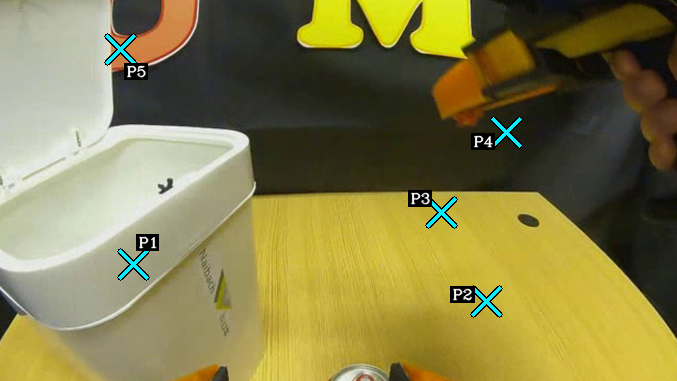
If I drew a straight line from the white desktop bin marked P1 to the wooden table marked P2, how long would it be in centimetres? roughly 44 cm
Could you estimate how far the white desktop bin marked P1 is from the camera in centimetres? roughly 15 cm
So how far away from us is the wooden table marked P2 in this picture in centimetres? roughly 43 cm
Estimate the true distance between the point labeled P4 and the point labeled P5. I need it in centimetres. roughly 74 cm
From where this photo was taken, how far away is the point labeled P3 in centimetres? roughly 66 cm
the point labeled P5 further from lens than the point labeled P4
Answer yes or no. no
